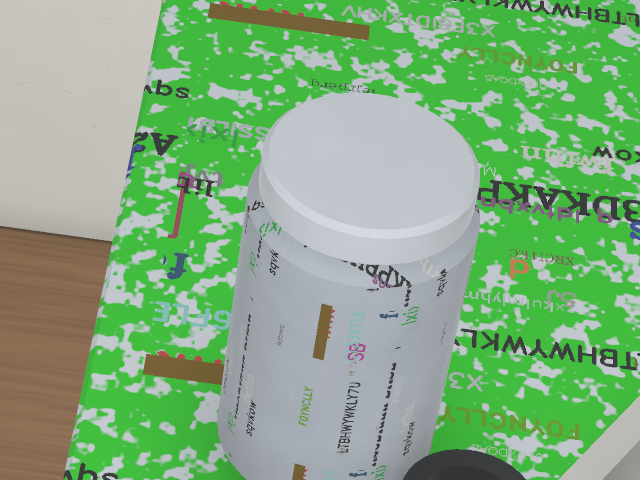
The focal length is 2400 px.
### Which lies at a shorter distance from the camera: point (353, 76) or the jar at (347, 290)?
the jar at (347, 290)

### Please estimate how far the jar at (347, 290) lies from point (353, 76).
267 millimetres

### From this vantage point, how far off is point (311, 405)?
779 millimetres

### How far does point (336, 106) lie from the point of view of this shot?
772 millimetres

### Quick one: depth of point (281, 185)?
741 millimetres

